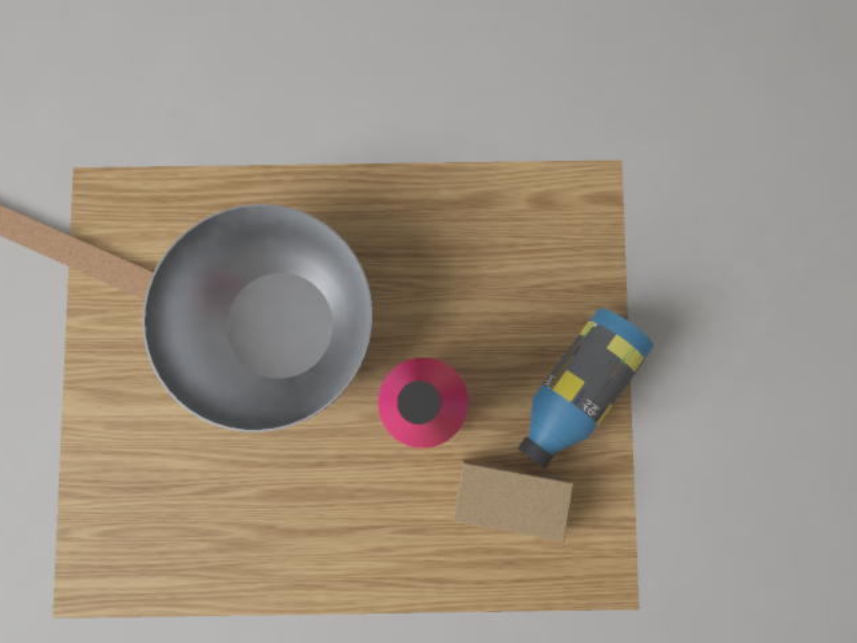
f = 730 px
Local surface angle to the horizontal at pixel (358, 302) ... 53 degrees
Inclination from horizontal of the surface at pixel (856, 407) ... 0 degrees
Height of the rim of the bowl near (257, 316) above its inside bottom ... 72 millimeters
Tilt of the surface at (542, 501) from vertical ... 90 degrees
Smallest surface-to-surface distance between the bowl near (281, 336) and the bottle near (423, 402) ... 27 millimeters
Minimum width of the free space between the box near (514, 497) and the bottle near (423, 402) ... 25 millimeters
